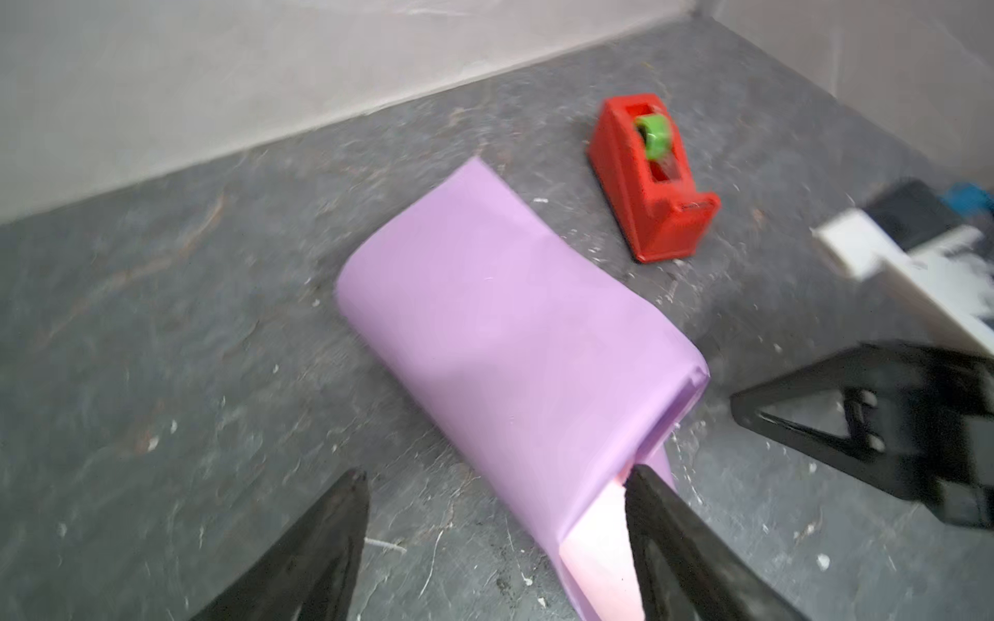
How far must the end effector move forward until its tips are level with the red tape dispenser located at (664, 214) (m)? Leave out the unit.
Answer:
0.225
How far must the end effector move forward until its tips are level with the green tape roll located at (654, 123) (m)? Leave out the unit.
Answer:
0.285
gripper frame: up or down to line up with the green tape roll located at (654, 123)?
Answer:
up
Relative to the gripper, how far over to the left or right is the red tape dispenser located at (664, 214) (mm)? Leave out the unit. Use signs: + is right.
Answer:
144
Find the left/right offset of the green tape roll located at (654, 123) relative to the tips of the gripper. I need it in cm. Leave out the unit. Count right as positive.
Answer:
14.8
